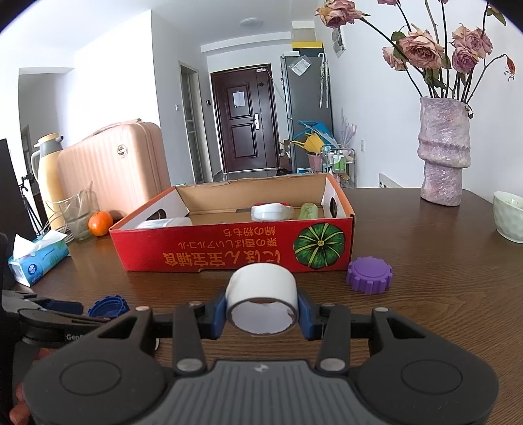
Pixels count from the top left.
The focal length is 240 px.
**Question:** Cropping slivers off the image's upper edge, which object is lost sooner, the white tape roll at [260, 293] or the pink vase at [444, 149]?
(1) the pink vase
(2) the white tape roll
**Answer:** (1) the pink vase

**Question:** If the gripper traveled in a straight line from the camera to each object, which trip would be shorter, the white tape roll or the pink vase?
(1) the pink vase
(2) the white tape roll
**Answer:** (2) the white tape roll

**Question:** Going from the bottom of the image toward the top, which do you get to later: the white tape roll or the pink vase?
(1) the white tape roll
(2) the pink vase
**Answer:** (2) the pink vase

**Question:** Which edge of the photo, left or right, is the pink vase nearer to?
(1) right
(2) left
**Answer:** (1) right

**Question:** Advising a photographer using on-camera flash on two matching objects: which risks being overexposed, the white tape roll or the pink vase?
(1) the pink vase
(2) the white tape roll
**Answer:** (2) the white tape roll

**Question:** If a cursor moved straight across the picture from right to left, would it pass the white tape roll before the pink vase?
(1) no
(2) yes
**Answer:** (1) no

